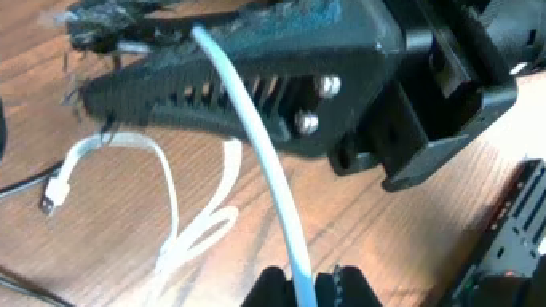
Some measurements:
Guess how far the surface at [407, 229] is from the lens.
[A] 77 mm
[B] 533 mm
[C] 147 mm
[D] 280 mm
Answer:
B
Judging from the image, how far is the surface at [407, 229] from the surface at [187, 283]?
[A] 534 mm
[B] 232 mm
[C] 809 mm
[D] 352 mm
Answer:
B
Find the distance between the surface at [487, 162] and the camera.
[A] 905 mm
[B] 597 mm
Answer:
B
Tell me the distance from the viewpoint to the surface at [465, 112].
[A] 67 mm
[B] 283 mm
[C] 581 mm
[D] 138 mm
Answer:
D
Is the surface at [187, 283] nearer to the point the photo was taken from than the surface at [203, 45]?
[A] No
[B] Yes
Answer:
A
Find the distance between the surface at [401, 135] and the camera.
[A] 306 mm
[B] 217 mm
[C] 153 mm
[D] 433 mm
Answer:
C
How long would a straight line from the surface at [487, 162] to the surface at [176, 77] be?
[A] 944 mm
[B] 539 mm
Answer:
B
